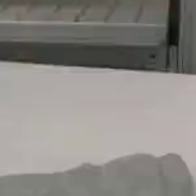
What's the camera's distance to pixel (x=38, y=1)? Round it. about 98cm
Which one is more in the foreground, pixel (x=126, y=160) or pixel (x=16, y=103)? pixel (x=126, y=160)
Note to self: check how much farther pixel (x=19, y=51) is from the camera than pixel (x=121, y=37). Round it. about 38cm
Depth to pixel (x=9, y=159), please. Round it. about 29cm
